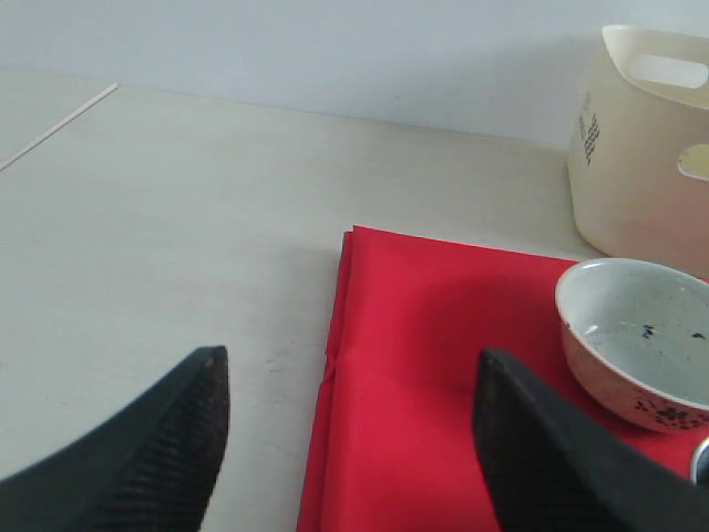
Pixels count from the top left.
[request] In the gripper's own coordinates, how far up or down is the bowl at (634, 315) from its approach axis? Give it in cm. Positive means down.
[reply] 10.2
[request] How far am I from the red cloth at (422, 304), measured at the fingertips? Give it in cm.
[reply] 26.1
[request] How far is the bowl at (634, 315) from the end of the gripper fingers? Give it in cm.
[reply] 30.9
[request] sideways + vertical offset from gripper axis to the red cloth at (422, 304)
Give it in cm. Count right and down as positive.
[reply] [4.7, 10.1]
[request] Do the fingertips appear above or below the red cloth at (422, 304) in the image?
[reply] below
